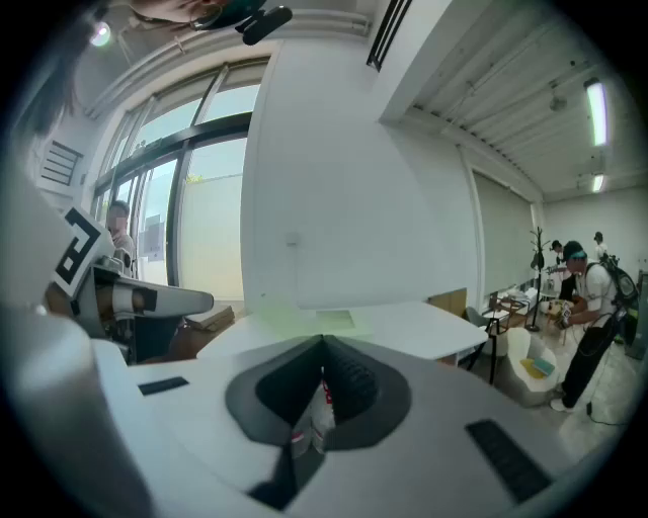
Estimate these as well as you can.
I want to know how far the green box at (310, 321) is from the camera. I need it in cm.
79.1
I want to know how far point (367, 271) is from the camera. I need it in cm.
107.2
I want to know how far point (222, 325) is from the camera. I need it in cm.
76.7
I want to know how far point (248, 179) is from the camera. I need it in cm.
96.4
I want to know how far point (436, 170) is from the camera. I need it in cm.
119.1
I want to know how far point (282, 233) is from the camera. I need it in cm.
100.8
